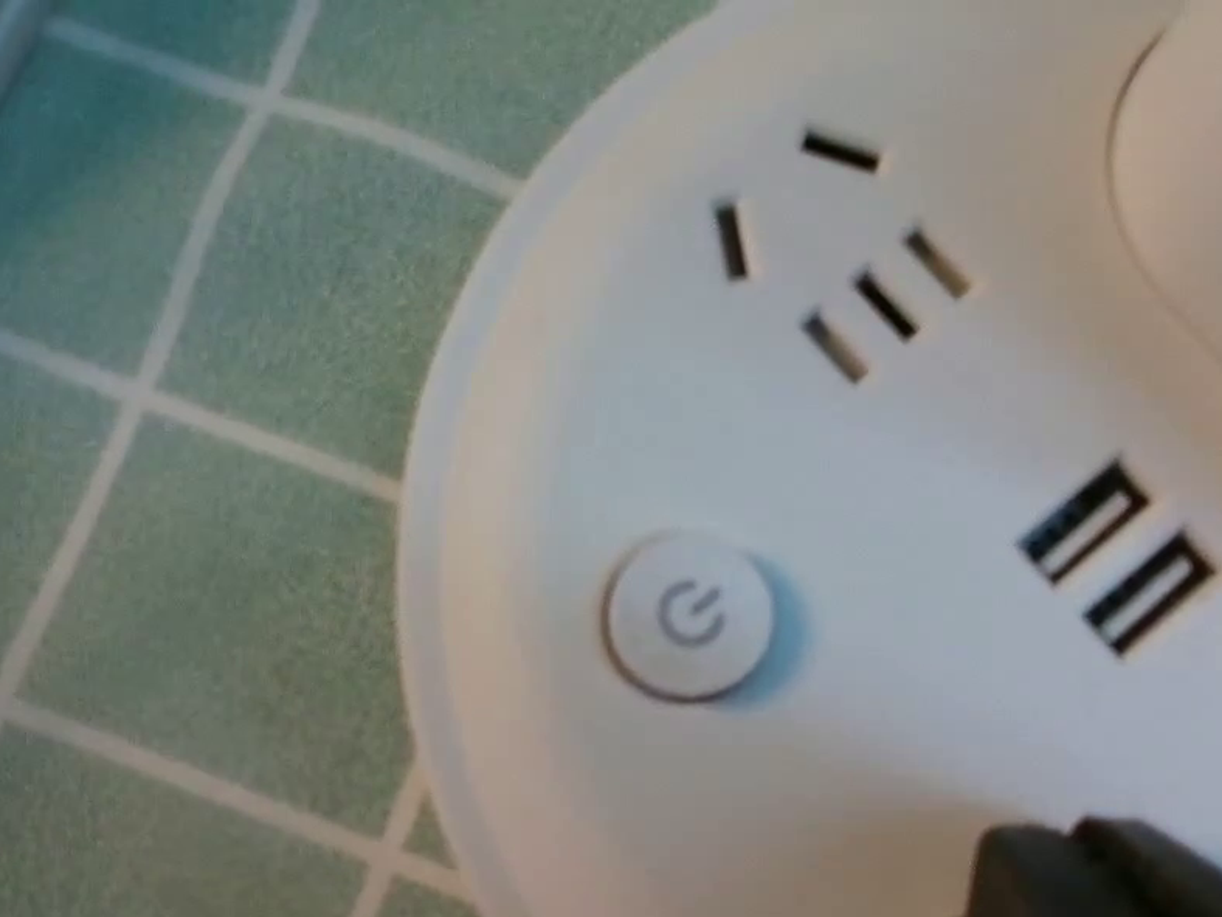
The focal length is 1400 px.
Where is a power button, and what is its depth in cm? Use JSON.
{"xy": [689, 616], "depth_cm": 12.5}
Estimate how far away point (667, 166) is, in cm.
13.1
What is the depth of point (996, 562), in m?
0.126
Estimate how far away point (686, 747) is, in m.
0.125
